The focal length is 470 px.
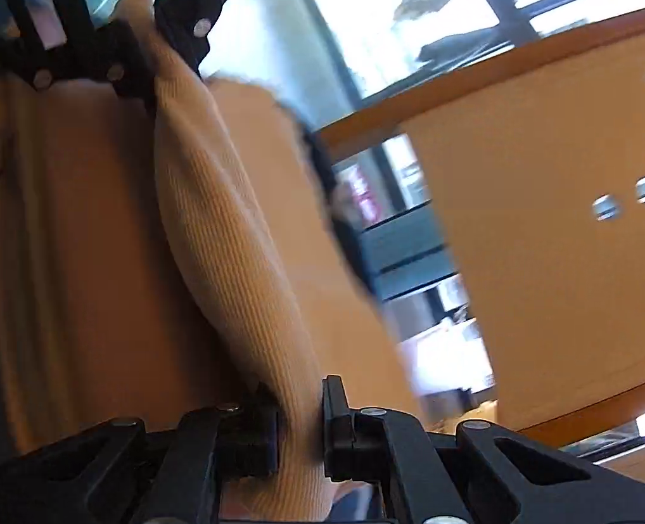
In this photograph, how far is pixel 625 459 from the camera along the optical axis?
41.3cm

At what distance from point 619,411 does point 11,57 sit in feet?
1.687

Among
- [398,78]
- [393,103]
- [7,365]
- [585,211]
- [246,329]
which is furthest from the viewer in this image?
[398,78]

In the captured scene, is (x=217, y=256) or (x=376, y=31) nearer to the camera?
(x=217, y=256)

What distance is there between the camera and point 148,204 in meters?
0.159

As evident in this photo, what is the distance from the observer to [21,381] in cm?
14.8

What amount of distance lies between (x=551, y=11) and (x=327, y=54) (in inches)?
48.98

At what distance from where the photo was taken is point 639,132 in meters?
0.398

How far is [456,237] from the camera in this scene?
467 millimetres

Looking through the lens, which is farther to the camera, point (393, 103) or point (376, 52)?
point (376, 52)

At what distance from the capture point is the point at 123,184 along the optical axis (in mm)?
163

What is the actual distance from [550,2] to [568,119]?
2089 mm

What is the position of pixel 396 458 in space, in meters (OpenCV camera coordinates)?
(0.013, 0.034, 0.077)

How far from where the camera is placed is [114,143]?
17.0 cm

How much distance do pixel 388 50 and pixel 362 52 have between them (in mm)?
149

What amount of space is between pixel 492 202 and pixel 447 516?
0.436 meters

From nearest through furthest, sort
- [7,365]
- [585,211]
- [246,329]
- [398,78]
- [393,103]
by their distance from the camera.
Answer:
1. [246,329]
2. [7,365]
3. [585,211]
4. [393,103]
5. [398,78]

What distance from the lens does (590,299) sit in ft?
1.316

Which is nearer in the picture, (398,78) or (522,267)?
(522,267)

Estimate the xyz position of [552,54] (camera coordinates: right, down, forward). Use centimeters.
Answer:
(25.4, -23.2, 44.5)

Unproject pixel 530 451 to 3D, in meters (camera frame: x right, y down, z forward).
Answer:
(0.038, 0.034, 0.076)

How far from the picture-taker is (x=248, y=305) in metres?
0.113

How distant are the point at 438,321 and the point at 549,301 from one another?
1.484 meters
